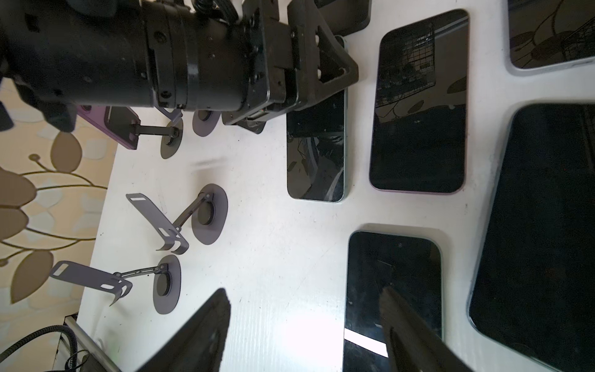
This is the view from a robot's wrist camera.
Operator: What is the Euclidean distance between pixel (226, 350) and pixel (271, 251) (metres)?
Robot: I get 0.127 metres.
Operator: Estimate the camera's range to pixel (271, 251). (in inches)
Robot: Depth: 9.5 inches.
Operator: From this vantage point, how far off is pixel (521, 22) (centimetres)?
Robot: 15.3 centimetres or so.
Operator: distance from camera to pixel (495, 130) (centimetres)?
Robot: I'd say 15.5 centimetres.
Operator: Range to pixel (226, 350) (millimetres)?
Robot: Roughly 250 millimetres from the viewpoint.
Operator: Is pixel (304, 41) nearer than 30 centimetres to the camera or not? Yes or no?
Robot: Yes
